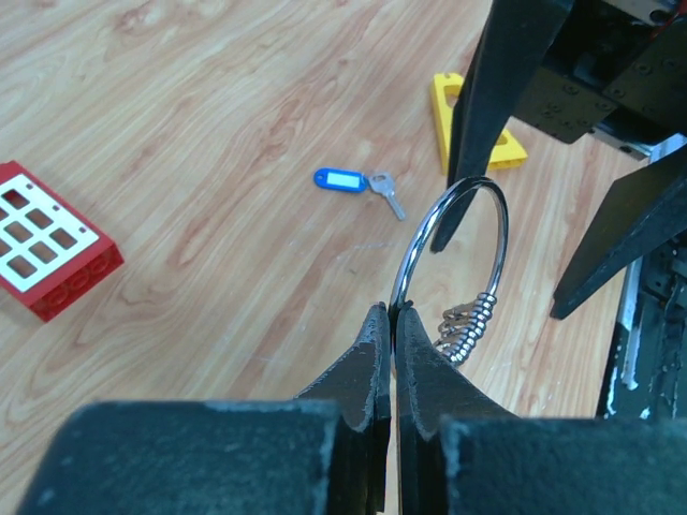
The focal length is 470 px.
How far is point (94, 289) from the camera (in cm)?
32.9
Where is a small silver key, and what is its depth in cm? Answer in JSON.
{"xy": [379, 181], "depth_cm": 43.7}
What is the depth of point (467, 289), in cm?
41.6
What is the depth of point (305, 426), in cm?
3.3
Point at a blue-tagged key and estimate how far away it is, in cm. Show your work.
Position in the image: (332, 179)
Opposite edges: (313, 176), (368, 183)
Size in pixels = sqrt((368 - 313)**2 + (183 - 176)**2) = 55 px
Physical size ~ 5.0 cm
Distance from the camera = focal length * physical size / size in pixels = 470 * 5.0 / 55 = 42.7 cm
